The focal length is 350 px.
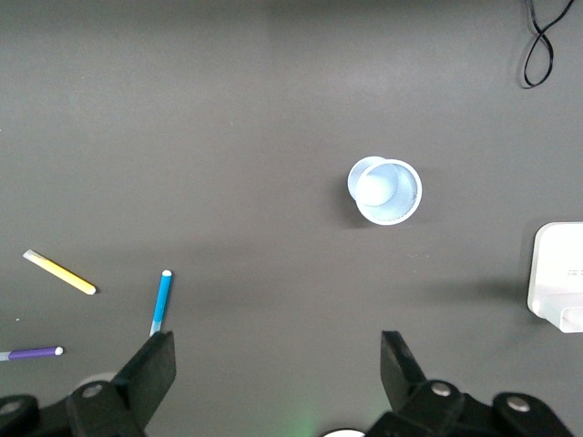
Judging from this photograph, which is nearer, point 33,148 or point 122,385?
point 122,385

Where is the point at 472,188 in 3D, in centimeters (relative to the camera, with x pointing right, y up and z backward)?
(28.5, 5.1, -56.0)

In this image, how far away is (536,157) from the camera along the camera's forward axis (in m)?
0.55

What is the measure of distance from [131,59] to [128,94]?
2.00 inches

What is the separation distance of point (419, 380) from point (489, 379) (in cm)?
66.2

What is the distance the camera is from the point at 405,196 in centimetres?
50.7

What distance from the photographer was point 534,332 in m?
0.62

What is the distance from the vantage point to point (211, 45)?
20.54 inches

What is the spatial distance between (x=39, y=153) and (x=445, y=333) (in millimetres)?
752

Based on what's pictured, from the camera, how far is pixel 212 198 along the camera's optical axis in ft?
1.89

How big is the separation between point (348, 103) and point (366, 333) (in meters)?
0.39

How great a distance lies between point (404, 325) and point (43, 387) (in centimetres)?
69.2

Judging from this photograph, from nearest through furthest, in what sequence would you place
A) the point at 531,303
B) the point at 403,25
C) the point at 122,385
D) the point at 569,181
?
the point at 122,385, the point at 403,25, the point at 569,181, the point at 531,303

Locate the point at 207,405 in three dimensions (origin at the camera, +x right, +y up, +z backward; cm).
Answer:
(-16.6, -35.7, -67.2)

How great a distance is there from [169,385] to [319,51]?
19.69 inches

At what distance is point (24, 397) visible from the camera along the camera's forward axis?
103 millimetres

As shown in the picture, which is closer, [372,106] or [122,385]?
[122,385]

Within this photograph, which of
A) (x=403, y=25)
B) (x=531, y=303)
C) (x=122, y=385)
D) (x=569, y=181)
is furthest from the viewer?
(x=531, y=303)

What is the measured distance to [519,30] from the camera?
0.51 metres

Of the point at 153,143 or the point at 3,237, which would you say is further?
the point at 3,237

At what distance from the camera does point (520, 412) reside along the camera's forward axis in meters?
0.09

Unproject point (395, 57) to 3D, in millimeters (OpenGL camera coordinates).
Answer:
(151, 240, -519)

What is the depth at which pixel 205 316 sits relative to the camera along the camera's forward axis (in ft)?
2.06
